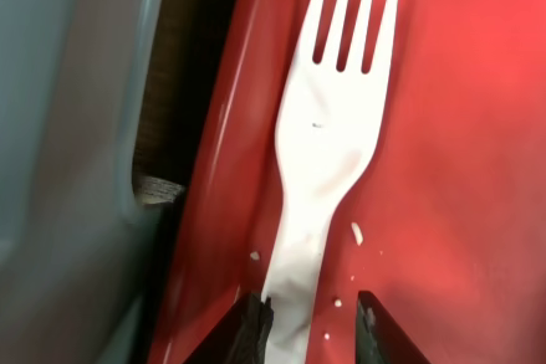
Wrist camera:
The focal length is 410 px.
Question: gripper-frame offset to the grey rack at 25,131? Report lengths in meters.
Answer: left: 0.041 m; up: 0.052 m; back: 0.016 m

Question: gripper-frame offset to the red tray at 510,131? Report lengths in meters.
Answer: right: 0.052 m; up: 0.036 m; forward: 0.027 m

